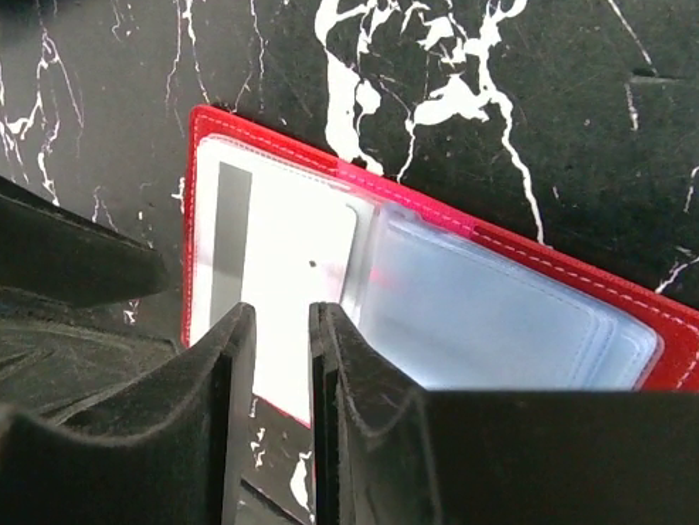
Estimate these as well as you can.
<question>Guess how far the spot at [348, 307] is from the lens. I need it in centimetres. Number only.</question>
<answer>17.4</answer>
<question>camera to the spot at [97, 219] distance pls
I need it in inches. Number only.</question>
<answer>9.8</answer>
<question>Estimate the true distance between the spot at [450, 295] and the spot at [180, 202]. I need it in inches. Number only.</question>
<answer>4.5</answer>
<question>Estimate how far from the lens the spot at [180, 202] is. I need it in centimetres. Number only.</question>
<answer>20.9</answer>
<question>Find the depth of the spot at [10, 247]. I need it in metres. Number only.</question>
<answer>0.157</answer>
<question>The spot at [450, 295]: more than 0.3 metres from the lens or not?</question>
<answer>nope</answer>
